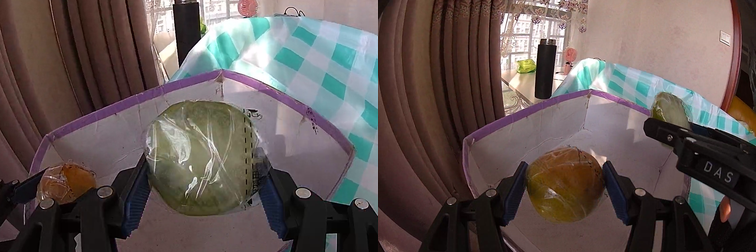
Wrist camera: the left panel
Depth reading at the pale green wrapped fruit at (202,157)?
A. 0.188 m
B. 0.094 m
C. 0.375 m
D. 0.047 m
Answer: B
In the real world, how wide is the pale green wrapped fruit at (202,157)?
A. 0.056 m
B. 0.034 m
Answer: A
